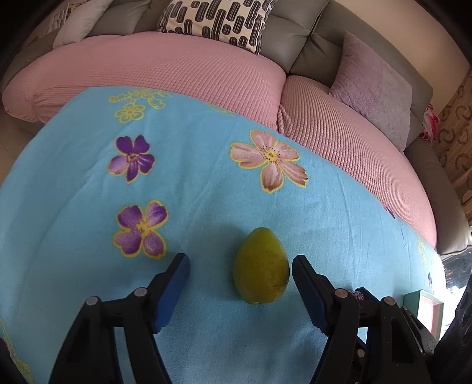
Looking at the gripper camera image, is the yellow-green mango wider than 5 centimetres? No.
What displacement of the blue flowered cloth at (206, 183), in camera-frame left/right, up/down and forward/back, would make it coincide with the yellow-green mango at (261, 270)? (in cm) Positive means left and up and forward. (-4.0, -5.8, -4.0)
